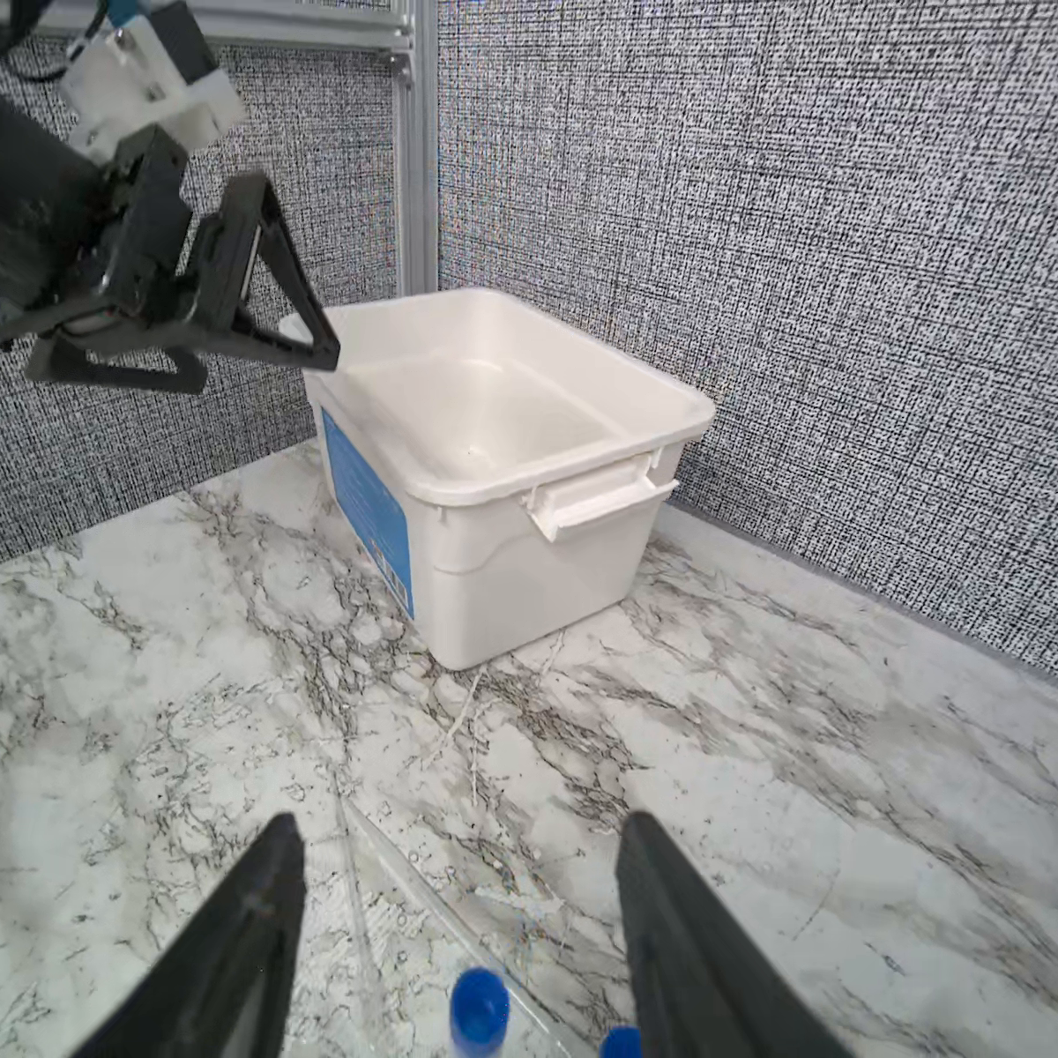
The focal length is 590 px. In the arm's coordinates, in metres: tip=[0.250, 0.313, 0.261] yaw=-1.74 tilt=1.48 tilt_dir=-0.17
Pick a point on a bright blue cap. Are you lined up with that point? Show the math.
Bright blue cap: pixel (480, 994)
Where the gripper would land if it went straight down: below the image
Offset right in the image ≈ 0.007 m
Offset up in the image ≈ 0.014 m
Image right, in the arm's axes = (cos(yaw), sin(yaw)) = (cos(-1.74), sin(-1.74)) = (-0.168, -0.986)
Image up, in the arm's axes = (-sin(yaw), cos(yaw)) = (0.986, -0.168)
Move = offset right · image right + offset up · image up = 0.007 · (-0.168, -0.986) + 0.014 · (0.986, -0.168) = (0.013, -0.009) m
New position = tip + move = (0.250, 0.313) + (0.013, -0.009) = (0.263, 0.304) m
Distance to move = √(0.013² + (-0.009)²) = 0.016 m
Lined up (within 0.02 m)? 0.016 < 0.02, so yes
